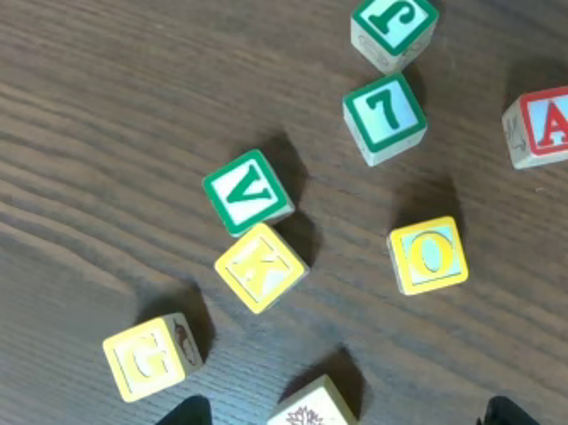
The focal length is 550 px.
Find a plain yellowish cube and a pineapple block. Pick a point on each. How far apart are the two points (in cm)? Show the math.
Plain yellowish cube: pixel (155, 358), depth ≈ 24.4 cm
Pineapple block: pixel (312, 422), depth ≈ 24.0 cm
Difference in the image plane ≈ 7.5 cm
Depth difference = 24.4 − 24.0 = 0.4 cm
Straight-line distance = √(difference in the image plane² + depth difference²) = √(7.5² + 0.4²) = 7.5 cm
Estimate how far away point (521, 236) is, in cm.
27.4
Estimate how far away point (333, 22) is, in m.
0.28
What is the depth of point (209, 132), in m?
0.28
